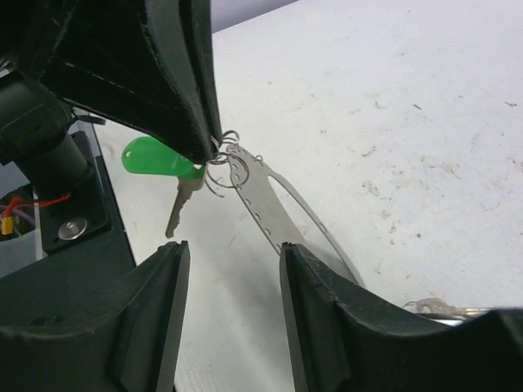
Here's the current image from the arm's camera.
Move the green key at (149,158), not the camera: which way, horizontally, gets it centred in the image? Right.
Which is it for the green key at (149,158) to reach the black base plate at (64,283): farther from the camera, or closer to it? Farther.
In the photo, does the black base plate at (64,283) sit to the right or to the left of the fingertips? Left.
